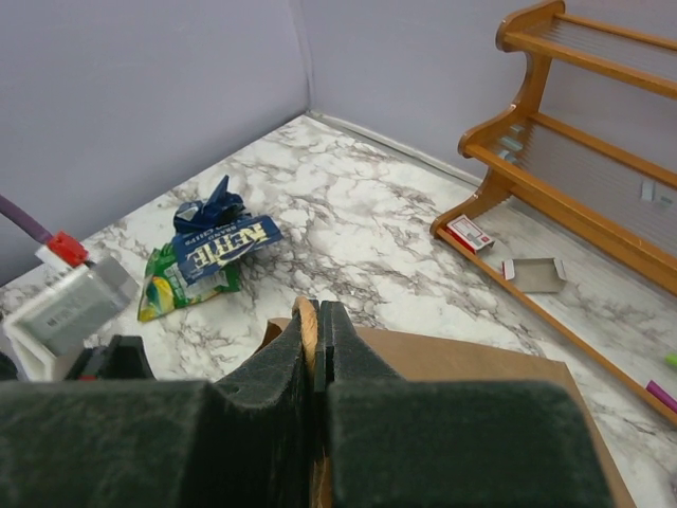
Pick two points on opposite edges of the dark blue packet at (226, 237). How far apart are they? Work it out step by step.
Physical size ≈ 14.1 cm
Opposite edges: (178, 262), (269, 217)
Size in pixels = √((269 - 178)² + (262 - 217)²) = 102 px
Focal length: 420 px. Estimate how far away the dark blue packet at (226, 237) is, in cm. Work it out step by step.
Distance = focal length × physical size / size in pixels = 420 × 14.1 / 102 = 58.1 cm
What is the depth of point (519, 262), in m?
0.602
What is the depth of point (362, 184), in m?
0.783
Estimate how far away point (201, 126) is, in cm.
85.4
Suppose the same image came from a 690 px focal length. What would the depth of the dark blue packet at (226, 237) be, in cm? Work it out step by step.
Distance = focal length × physical size / size in pixels = 690 × 14.1 / 102 = 95.4 cm
